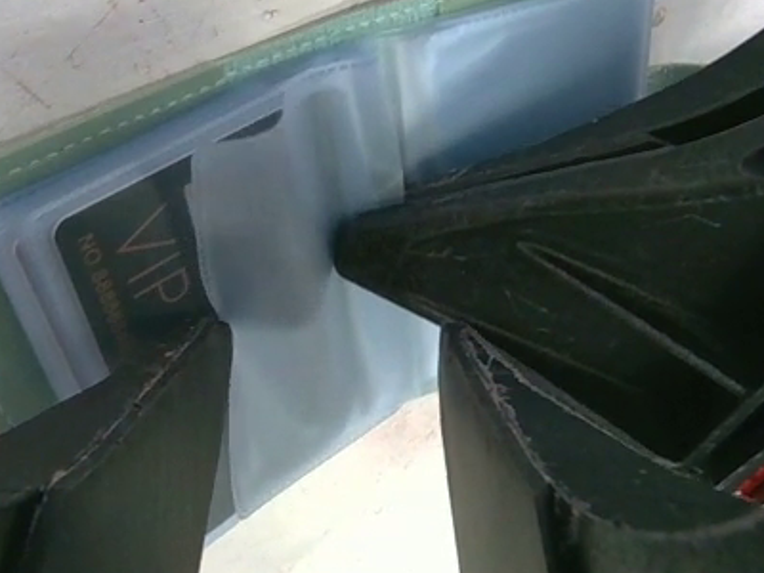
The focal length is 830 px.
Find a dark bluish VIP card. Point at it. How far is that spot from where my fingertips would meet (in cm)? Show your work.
Where the fingertips would meet: at (328, 335), depth ≈ 14.9 cm
Dark bluish VIP card: at (127, 241), depth ≈ 13.8 cm
Ahead = object depth - fingertip depth = 13.8 - 14.9 = -1.1 cm
Right of the fingertips ≈ -3.3 cm
Down from the fingertips ≈ -1.7 cm
Straight-line distance = √(ahead² + right² + down²) = √((-1.1)² + (-3.3)² + (-1.7)²) = 3.9 cm
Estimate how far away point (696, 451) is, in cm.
15.2
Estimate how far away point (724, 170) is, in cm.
13.6
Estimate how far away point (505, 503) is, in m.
0.073
